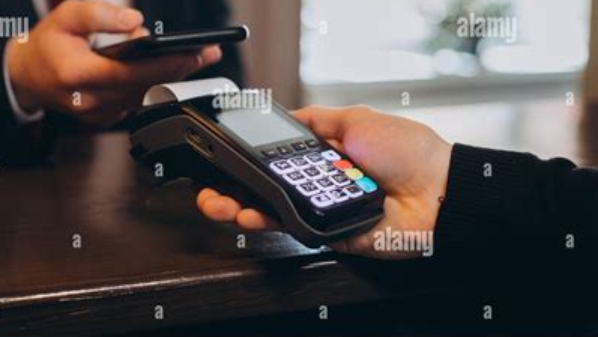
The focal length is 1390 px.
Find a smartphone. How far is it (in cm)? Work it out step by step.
Position in the image: (166, 42)
Opposite edges: (93, 48), (248, 35)
Size in the image = sqrt((248 - 93)**2 + (48 - 35)**2) = 156 px
Real size ~ 11.4 cm
Distance = focal length * real size / size in the image = 1390 * 11.4 / 156 = 101.6 cm
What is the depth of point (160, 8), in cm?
176.9
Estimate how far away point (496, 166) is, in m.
0.921
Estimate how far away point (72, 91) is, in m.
1.084
